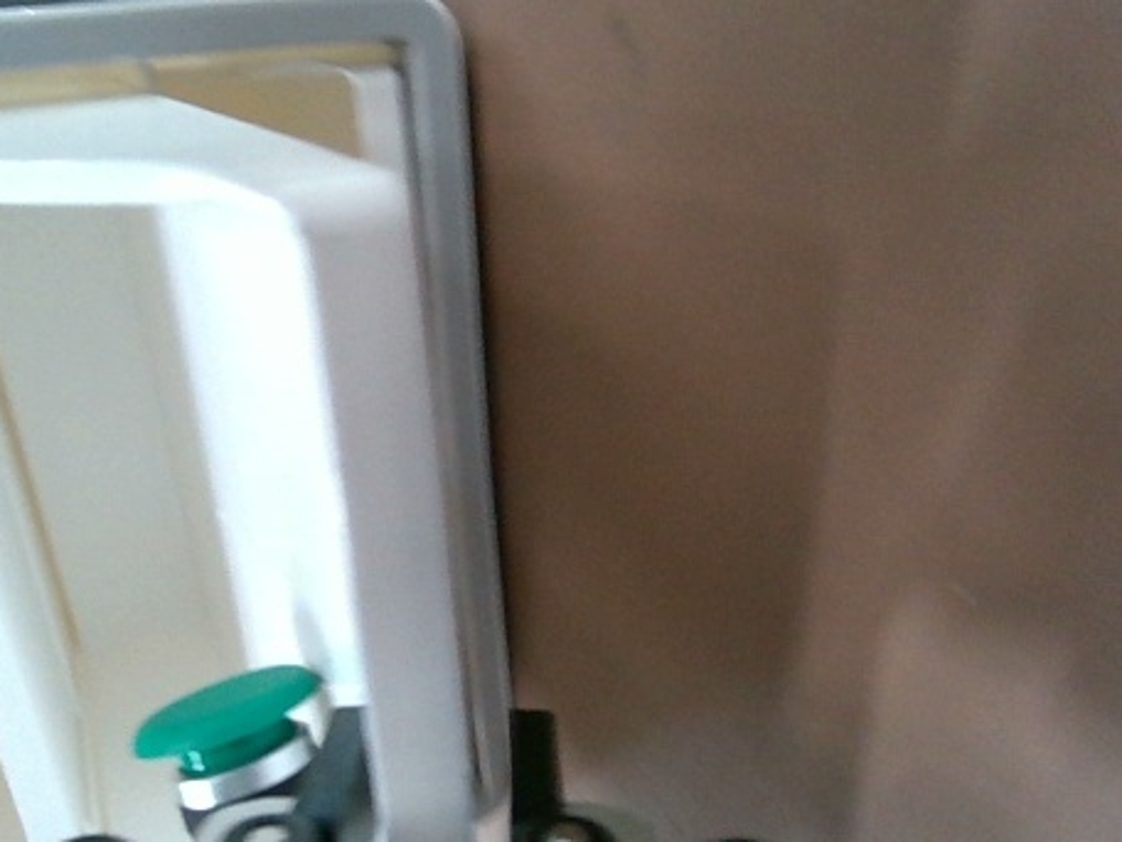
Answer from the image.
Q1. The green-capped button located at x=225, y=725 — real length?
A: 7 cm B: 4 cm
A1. B

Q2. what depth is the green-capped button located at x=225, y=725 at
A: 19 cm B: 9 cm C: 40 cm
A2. A

